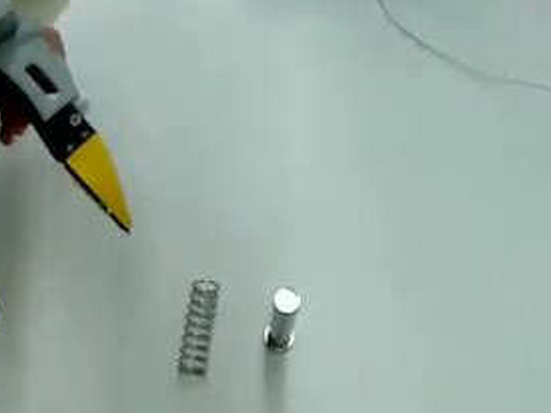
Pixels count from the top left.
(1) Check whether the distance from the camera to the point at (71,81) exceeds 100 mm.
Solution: yes
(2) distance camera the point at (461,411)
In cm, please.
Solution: 20.7 cm
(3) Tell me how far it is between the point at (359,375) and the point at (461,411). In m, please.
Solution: 0.067 m
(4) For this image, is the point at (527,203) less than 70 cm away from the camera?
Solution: yes
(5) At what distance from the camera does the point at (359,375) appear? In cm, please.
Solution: 21.7 cm
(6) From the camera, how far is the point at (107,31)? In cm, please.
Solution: 39.7 cm
